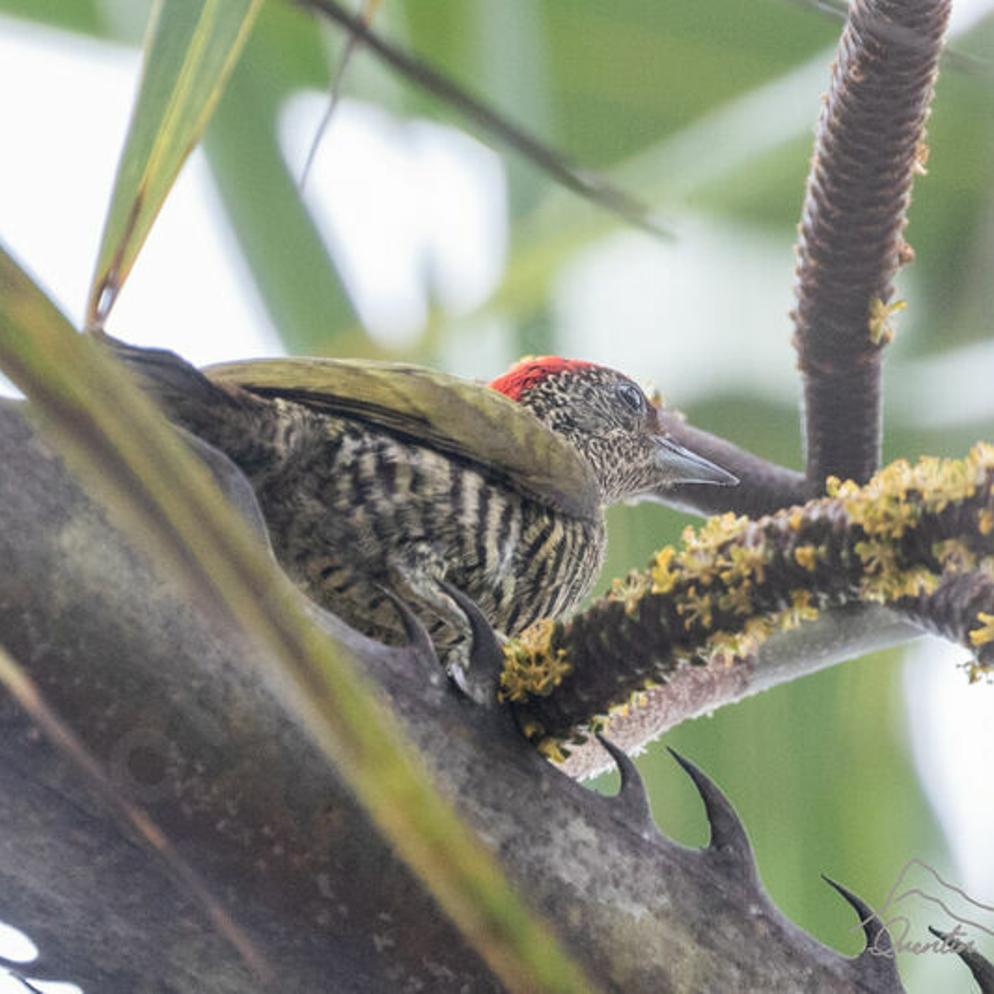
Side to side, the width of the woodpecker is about 6 cm.
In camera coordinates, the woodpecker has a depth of 51 cm.
